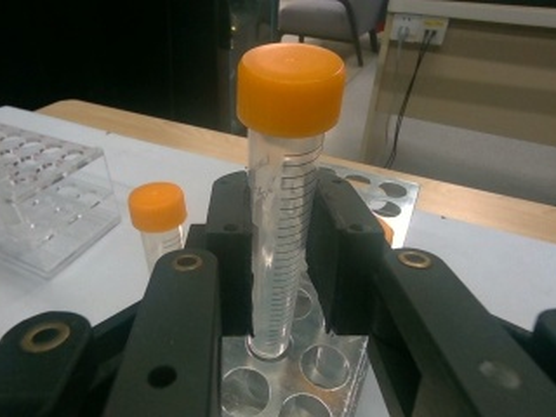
Estimate the orange cap at column 291, row 73's real width, not how big it looks in the image. In centimetres, please. 1.9 centimetres
I'd like to know which is nearer the camera: the orange cap at column 291, row 73 or the orange-capped tube at column 155, row 200. the orange cap
